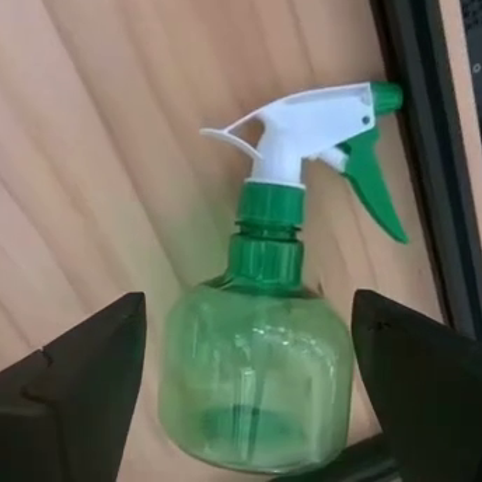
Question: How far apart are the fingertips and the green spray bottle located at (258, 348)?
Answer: 7.9 centimeters.

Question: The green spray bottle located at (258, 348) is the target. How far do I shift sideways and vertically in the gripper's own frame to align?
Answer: Right: 0.9 centimeters, then down: 5.2 centimeters.

